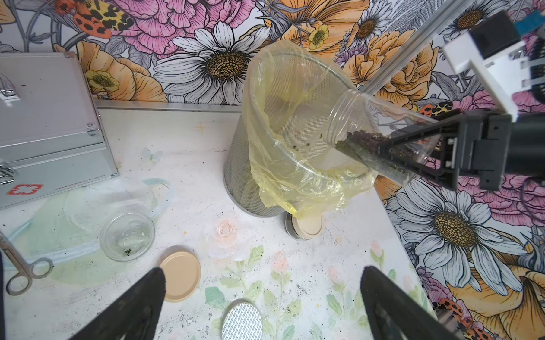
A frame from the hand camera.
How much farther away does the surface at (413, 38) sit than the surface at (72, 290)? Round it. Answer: The gap is 32 cm.
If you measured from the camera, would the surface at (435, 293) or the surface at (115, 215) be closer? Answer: The surface at (115, 215), it seems.
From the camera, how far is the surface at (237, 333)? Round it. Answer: Maybe 39 cm.
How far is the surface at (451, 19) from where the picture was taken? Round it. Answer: Its depth is about 58 cm.
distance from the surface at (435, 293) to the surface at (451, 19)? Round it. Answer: 78 cm
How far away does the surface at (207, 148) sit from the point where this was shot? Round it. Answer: Close to 53 cm.
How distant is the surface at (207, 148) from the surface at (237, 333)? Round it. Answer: Estimated: 39 cm.
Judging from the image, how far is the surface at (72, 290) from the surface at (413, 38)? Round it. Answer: Straight line: 101 cm.
